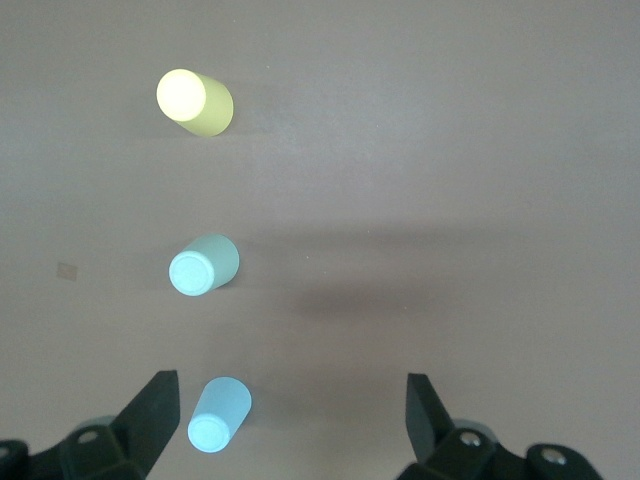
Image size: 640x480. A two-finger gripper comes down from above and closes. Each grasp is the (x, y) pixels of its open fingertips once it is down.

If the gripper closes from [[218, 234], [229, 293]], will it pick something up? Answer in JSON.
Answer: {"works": false, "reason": "slips"}

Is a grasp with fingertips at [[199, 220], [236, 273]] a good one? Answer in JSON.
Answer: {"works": false, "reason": "slips"}

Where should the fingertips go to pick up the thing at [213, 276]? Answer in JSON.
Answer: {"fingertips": [[184, 241], [221, 293]]}

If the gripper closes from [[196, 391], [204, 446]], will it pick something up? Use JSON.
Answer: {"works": true}

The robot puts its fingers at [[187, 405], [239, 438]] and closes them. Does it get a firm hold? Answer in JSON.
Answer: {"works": true}

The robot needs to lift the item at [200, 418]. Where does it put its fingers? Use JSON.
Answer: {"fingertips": [[189, 404], [244, 431]]}

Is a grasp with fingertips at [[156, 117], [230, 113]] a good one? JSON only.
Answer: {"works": true}

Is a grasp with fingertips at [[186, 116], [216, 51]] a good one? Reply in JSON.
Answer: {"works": false, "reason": "finger_hits_object"}

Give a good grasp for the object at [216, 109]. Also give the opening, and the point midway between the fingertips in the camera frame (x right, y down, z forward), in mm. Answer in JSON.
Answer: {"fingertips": [[181, 133], [207, 68]], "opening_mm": 82, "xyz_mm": [-152, -166, 456]}

